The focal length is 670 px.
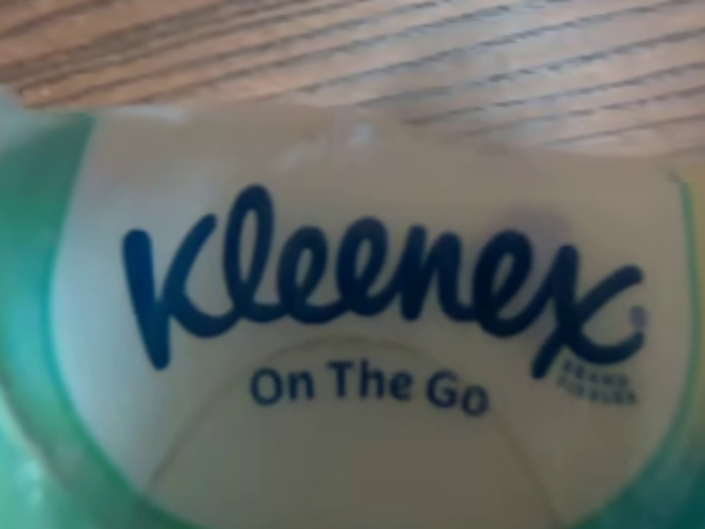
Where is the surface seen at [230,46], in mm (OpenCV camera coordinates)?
(-36, -65, 200)

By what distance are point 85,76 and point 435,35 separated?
0.352 feet

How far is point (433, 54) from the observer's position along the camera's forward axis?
192 mm

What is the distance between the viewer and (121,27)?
204mm

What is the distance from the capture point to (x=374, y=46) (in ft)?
0.636

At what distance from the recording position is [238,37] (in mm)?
199

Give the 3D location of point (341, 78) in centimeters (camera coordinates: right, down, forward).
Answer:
(-0.3, -5.5, 19.7)

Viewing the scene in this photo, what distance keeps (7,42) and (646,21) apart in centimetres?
19.2

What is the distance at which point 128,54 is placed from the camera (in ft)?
0.673

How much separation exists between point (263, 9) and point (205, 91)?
0.098 ft

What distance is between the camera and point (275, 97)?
0.657 feet

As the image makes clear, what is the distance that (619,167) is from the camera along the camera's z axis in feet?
0.602

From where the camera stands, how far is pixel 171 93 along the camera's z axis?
0.205m

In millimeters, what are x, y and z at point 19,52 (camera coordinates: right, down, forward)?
(-101, -65, 210)

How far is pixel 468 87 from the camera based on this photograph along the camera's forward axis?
191 mm

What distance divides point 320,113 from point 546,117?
0.067m
